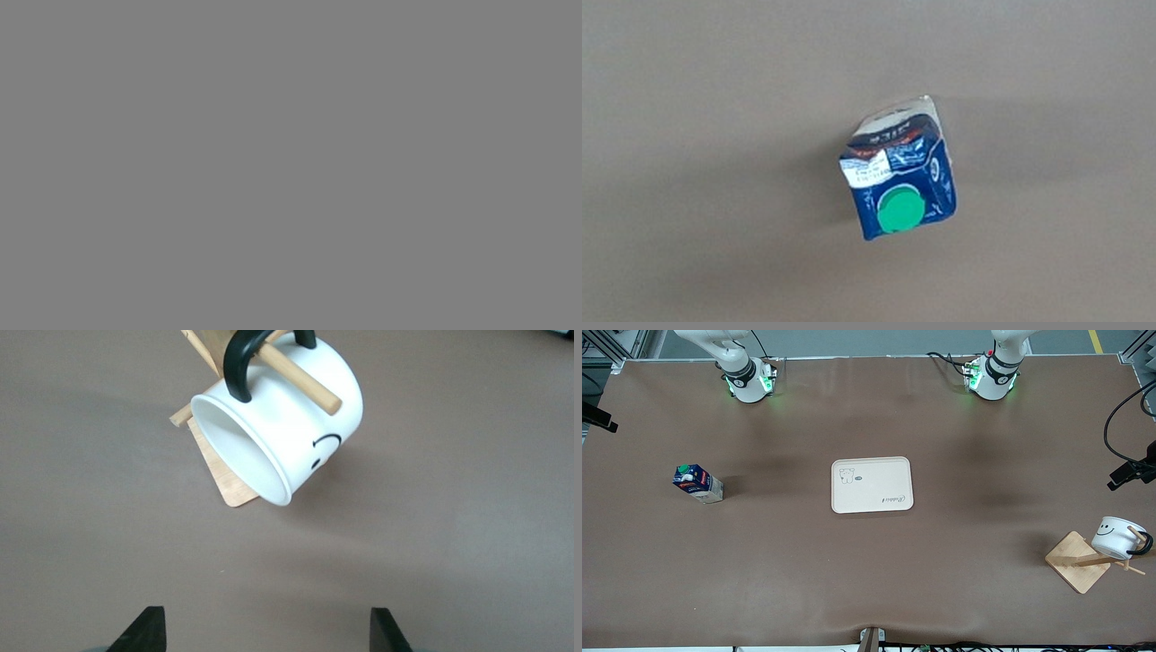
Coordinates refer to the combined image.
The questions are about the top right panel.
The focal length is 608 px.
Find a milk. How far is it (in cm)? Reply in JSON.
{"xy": [899, 189], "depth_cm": 42.7}
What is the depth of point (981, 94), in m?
0.613
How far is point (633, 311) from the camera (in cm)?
65.5
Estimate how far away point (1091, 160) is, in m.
0.634
